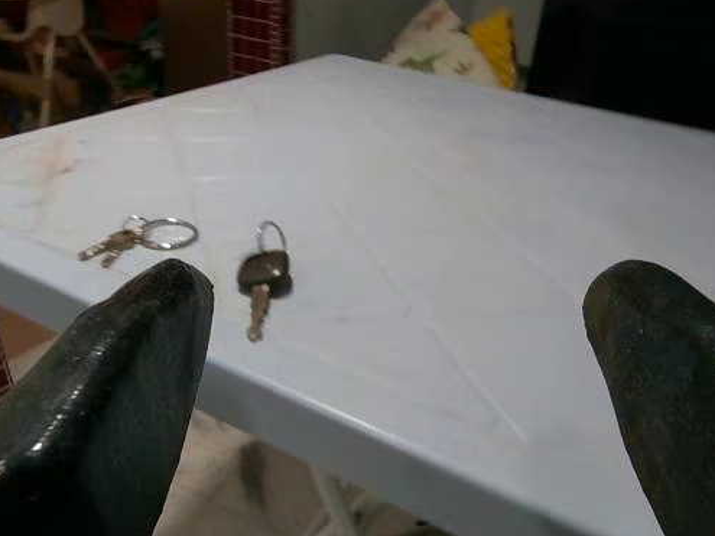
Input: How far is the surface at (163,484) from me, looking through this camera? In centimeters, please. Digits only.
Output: 8.0
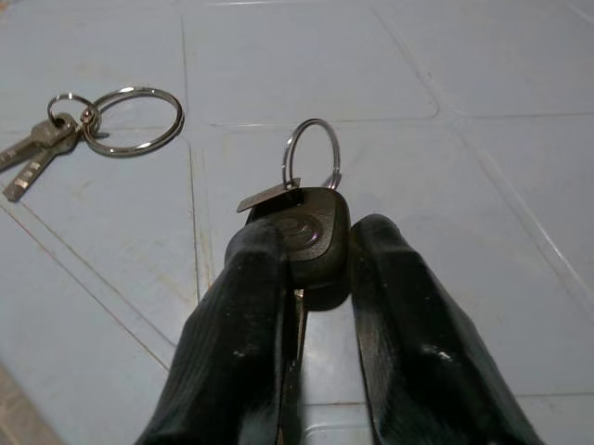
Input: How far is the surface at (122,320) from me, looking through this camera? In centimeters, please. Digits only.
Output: 10.8
